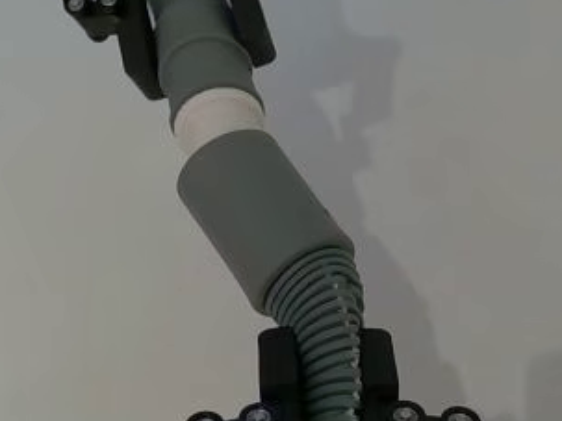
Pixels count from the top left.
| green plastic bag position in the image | Green plastic bag not found |
| the point at (65, 38) z distance from camera | 49.0 centimeters |
